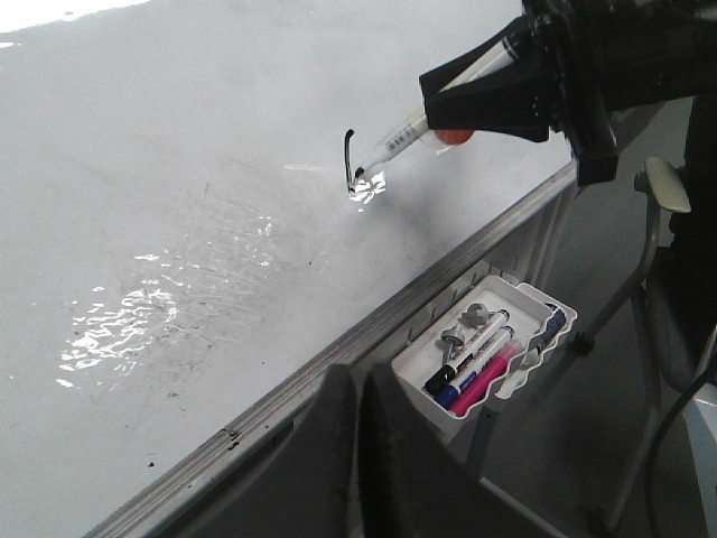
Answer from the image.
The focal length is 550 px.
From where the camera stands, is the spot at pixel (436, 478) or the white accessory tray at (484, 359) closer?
the spot at pixel (436, 478)
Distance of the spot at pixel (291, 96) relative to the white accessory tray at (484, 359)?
13.0 inches
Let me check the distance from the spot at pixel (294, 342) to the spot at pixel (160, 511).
4.4 inches
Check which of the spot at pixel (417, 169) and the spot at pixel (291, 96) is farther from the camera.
the spot at pixel (417, 169)
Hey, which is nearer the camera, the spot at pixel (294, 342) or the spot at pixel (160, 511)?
the spot at pixel (160, 511)
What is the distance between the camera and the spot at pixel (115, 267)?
10.9 inches
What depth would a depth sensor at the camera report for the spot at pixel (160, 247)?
11.5 inches
